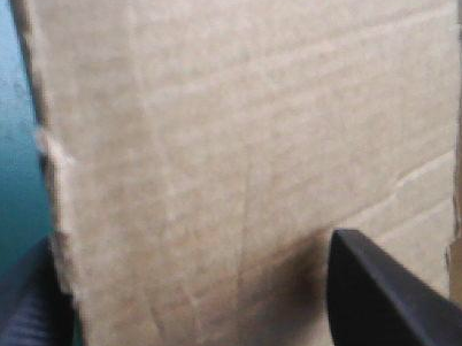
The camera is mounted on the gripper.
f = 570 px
<question>how far to strafe and how far to raise or lower to aim at the brown cardboard box seen at [240, 41]
In centimetres, please. Just the number. Positive means right and up.</question>
<answer>(0.7, 4.9)</answer>
<question>Can you tell how far the brown cardboard box seen at [240, 41] is from the camera, in centimetres? Just the number.</question>
<answer>10.4</answer>
